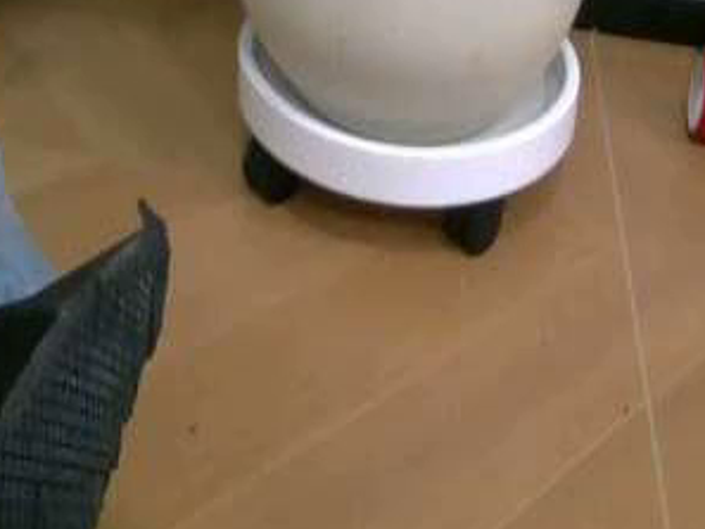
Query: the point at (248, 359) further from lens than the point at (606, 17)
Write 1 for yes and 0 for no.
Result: 0
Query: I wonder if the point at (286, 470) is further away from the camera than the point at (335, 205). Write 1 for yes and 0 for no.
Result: 0
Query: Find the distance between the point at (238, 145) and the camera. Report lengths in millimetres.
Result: 944 millimetres
